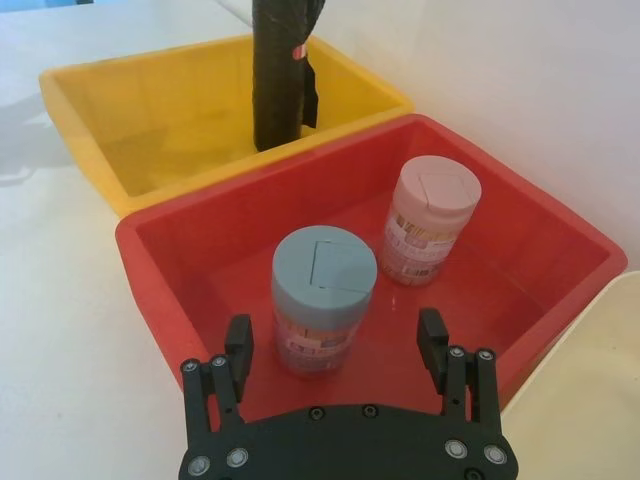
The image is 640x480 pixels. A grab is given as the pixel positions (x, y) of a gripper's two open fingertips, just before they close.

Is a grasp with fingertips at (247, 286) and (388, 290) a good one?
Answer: Yes

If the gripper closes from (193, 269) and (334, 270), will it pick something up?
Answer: No

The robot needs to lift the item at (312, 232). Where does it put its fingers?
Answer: [[253, 287], [385, 310]]

